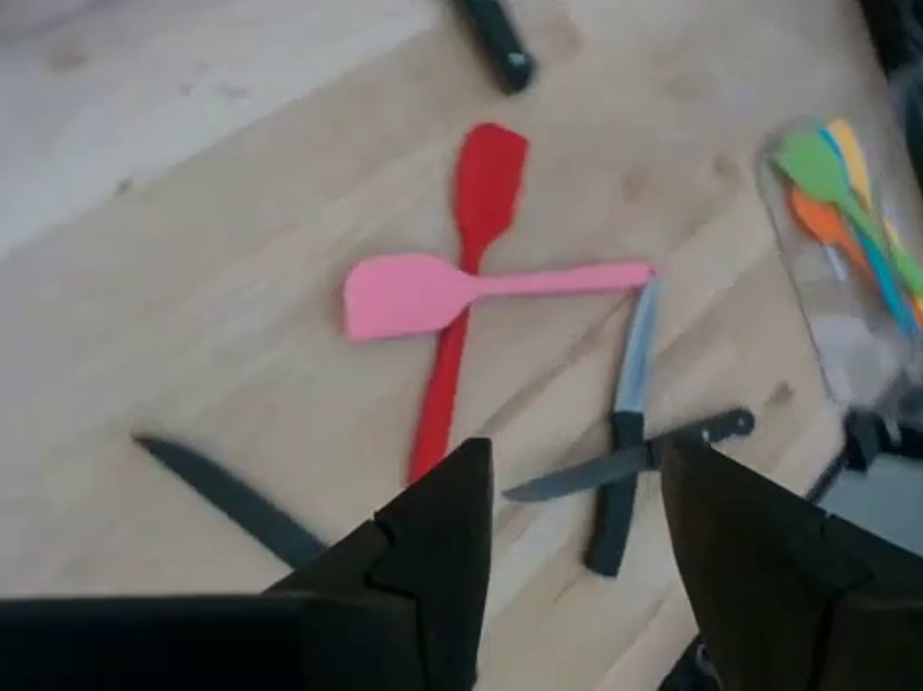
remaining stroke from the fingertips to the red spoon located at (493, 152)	260 millimetres
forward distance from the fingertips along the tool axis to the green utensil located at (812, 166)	385 millimetres
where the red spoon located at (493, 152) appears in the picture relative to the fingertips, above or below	above
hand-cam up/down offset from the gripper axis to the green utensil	23 millimetres up
